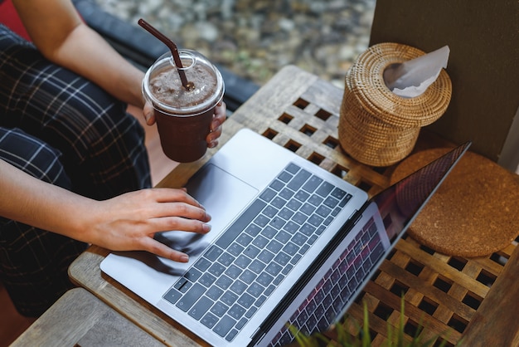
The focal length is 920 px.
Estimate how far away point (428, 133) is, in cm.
136.7
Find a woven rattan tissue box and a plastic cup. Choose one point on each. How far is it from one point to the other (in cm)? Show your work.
Woven rattan tissue box: at (385, 109), depth: about 119.6 cm
Plastic cup: at (183, 103), depth: about 119.2 cm
Offset across the image: about 26.3 cm
Depth offset = 119.6 - 119.2 = 0.4 cm
Distance = sqrt(offset across the image^2 + depth offset^2) = sqrt(26.3^2 + 0.4^2) = 26.3 cm
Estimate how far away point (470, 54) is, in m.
1.246
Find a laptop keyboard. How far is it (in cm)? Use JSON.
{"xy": [257, 251], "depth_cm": 120.5}
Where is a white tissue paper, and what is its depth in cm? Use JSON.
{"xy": [416, 73], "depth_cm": 123.9}
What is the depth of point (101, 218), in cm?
121.1
